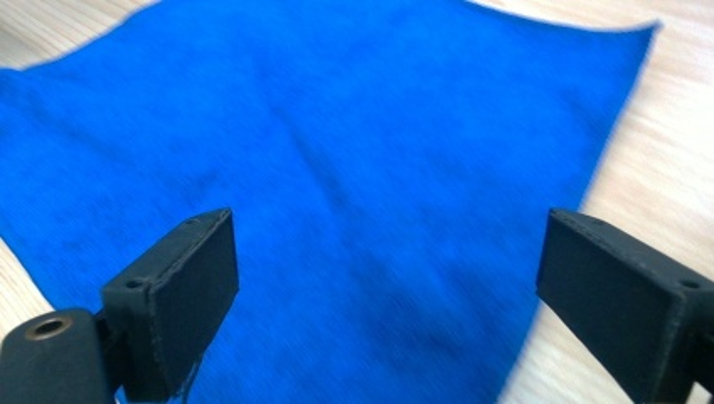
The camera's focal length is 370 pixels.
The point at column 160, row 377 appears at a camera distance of 6 cm.
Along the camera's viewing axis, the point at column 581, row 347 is 13 cm out.
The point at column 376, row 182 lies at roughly 17 cm from the camera.
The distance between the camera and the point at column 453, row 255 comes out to 15 cm.
